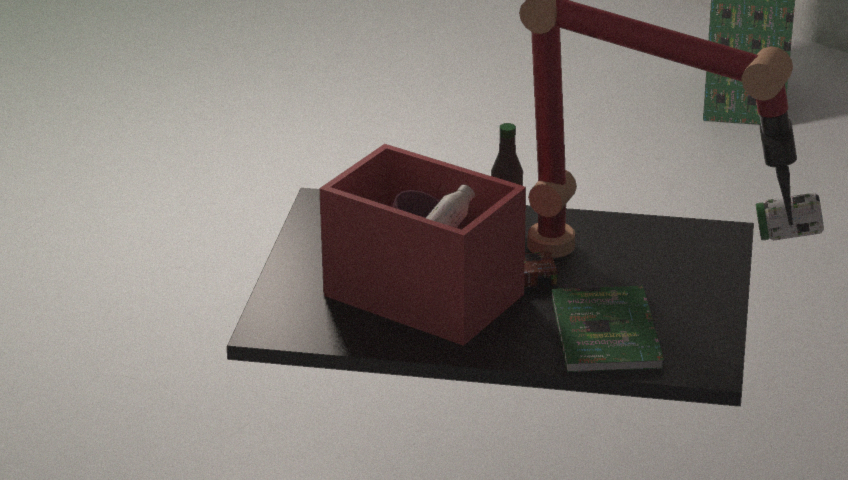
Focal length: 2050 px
Operator: Estimate depth: the book located at <606, 329>.
Robot: The depth is 3.55m.
Operator: Estimate depth: the jar located at <801, 217>.
Robot: The depth is 3.54m.
Operator: Estimate depth: the surface at <406, 291>.
Robot: The depth is 3.56m.
Operator: Estimate depth: the surface at <412, 317>.
Robot: The depth is 3.58m.
